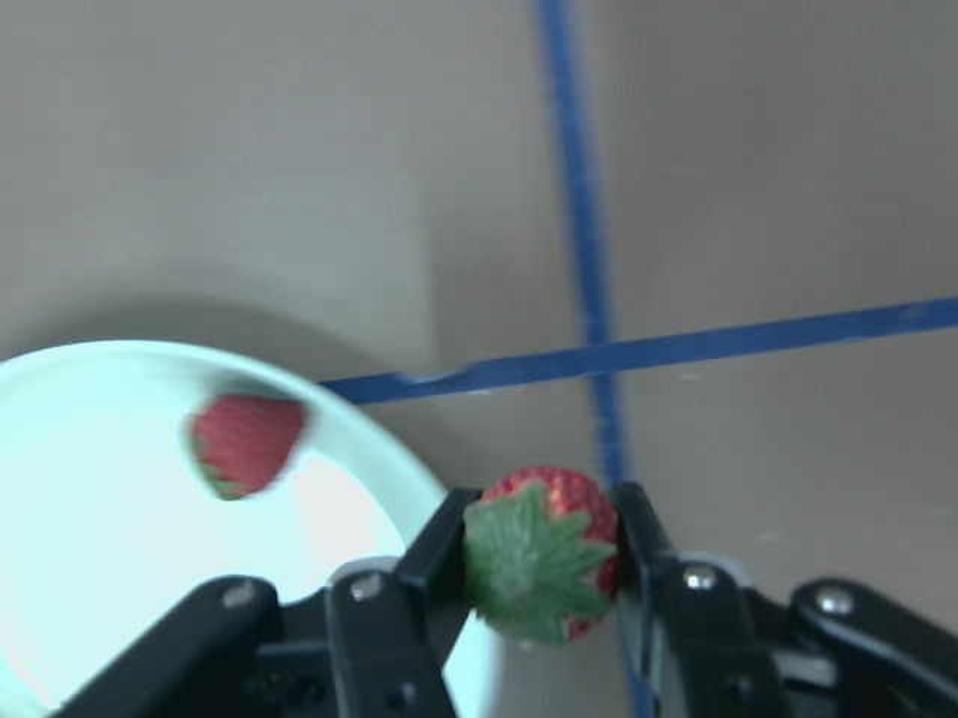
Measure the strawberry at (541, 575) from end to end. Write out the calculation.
Actual span ≈ 3.4 cm
Edges: (541, 465), (541, 642)
Apparent span = 642 − 465 = 177 px
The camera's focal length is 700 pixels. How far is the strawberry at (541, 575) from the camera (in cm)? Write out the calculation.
Distance = focal length × actual span / apparent span = 700 × 3.4 / 177 = 13.4 cm
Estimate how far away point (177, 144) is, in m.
0.202
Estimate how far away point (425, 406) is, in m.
0.227
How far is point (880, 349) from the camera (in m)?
0.224
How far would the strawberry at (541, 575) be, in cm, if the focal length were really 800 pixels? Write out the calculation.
Distance = focal length × actual span / apparent span = 800 × 3.4 / 177 = 15.4 cm
